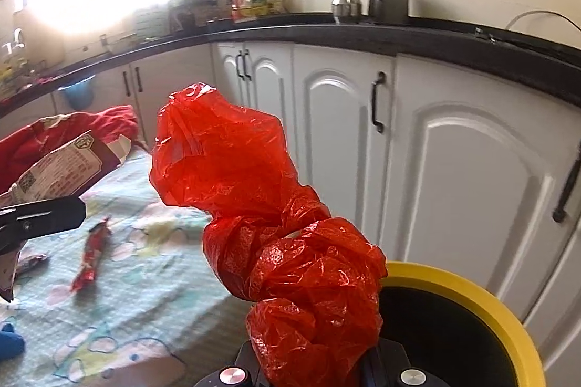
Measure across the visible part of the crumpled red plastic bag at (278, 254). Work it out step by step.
Real span ≈ 4.9 cm
Edge pixels: (223, 285), (343, 218)
Span in pixels = √((343 − 223)² + (285 − 218)²) = 137 px
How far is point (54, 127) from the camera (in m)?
0.443
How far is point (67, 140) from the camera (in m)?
0.462
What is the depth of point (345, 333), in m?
0.085
